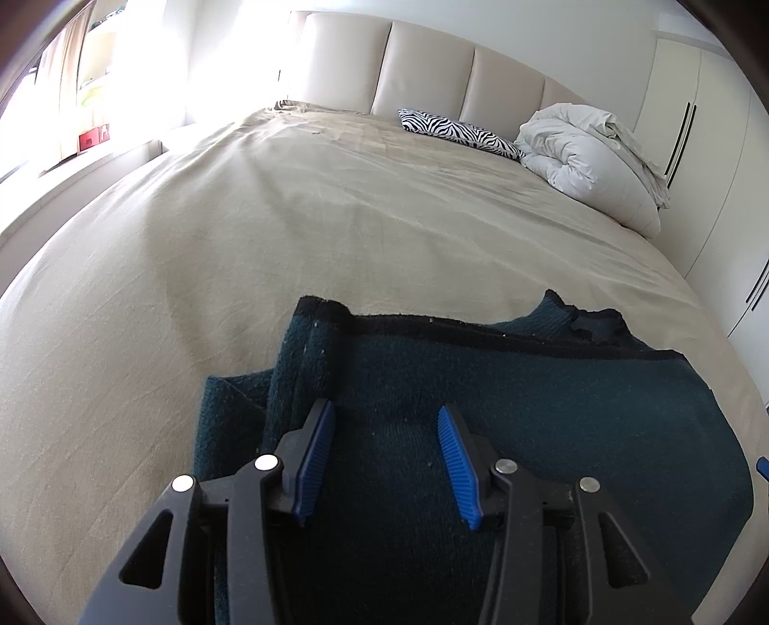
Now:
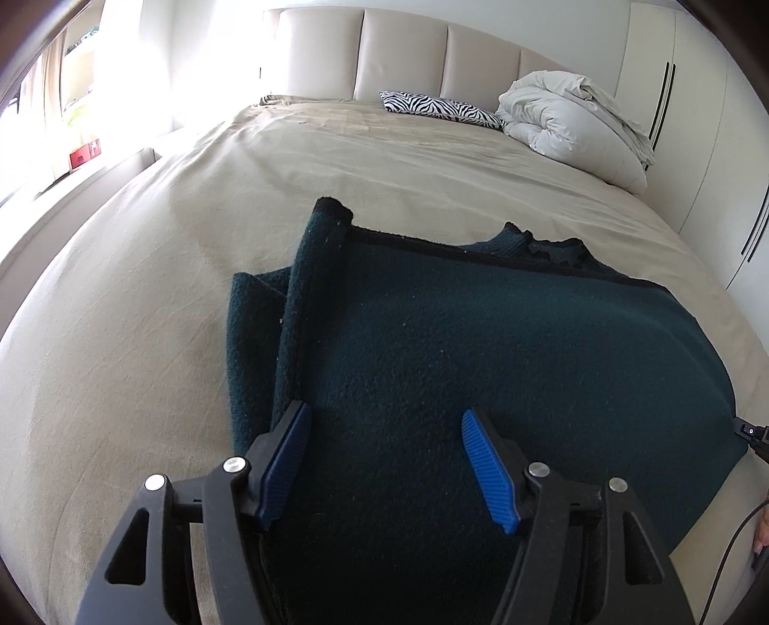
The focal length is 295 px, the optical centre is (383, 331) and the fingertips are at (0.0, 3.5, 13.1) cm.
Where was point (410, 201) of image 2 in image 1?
[438, 249]
